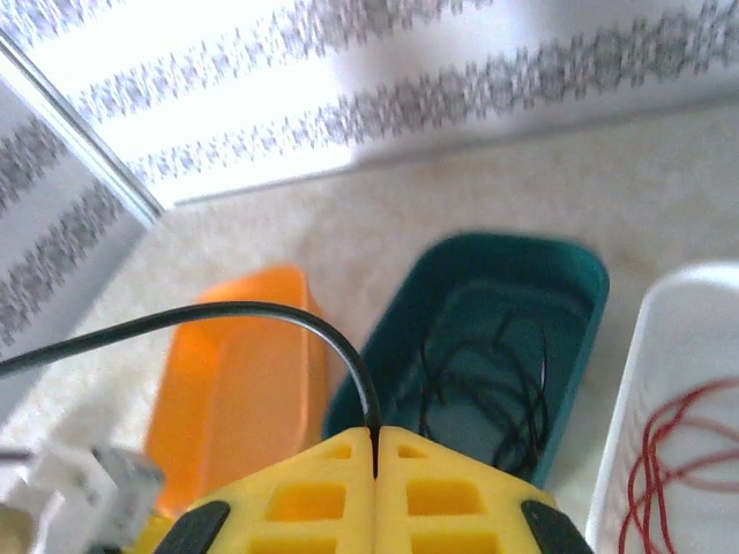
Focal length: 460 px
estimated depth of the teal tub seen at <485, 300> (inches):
17.2
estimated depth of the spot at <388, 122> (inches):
25.0
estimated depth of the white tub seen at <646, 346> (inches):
11.9
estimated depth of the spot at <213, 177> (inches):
31.7
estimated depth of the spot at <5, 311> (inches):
26.8
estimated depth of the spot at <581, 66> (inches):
20.3
